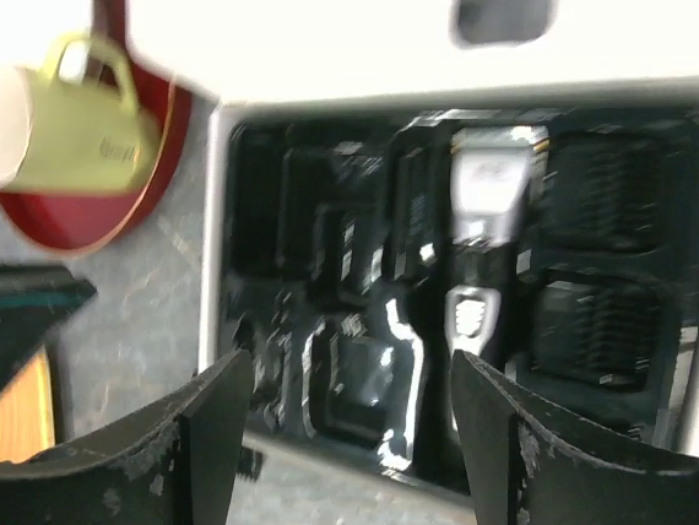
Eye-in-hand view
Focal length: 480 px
If I flick the yellow mug sideways toward whichever left-or-right border of the image is farthest, does it go right or left?
right
Does the left side of the frame lie nearer to the yellow mug than the right side does?
yes
